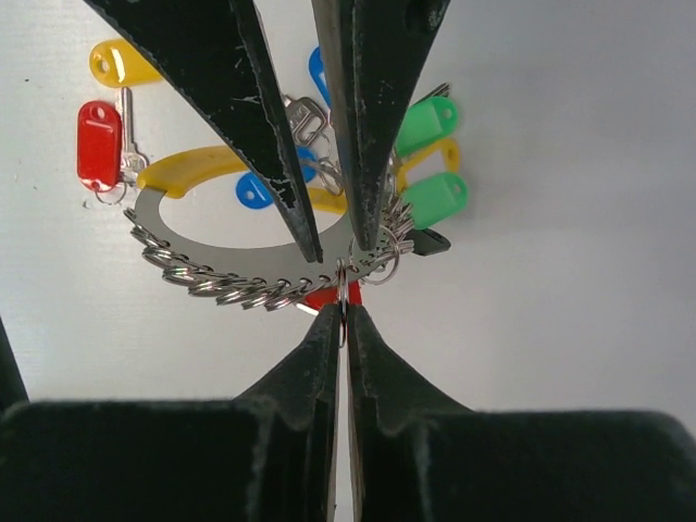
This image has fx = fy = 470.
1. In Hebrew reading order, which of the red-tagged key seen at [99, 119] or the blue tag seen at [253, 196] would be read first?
The blue tag.
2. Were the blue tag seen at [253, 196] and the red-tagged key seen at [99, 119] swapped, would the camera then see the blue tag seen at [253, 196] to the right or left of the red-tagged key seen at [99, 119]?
Left.
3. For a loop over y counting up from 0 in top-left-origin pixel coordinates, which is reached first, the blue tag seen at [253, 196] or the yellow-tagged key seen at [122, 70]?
The yellow-tagged key.
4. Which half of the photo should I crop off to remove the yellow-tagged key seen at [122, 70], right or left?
Left.
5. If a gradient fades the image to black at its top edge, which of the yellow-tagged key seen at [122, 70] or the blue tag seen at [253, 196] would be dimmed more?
The yellow-tagged key.
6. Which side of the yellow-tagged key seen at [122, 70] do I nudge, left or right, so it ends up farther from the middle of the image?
Right.
